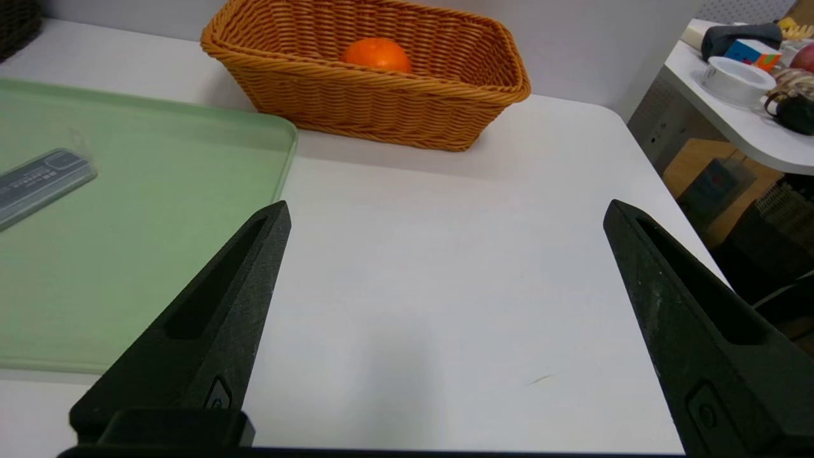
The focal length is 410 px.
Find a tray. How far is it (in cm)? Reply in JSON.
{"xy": [103, 255], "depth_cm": 28.3}
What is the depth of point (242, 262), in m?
0.09
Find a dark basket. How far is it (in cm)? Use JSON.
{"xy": [23, 23], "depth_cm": 44.5}
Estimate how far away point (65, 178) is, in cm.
30.8
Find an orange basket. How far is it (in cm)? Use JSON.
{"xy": [278, 40], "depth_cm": 48.2}
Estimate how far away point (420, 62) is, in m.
0.50
